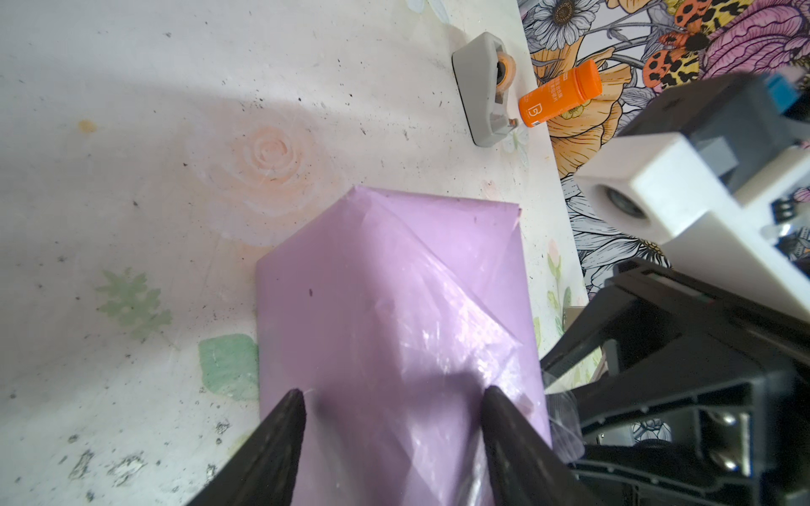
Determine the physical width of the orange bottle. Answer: approx. 5.2 centimetres
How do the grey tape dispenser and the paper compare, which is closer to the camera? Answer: the paper
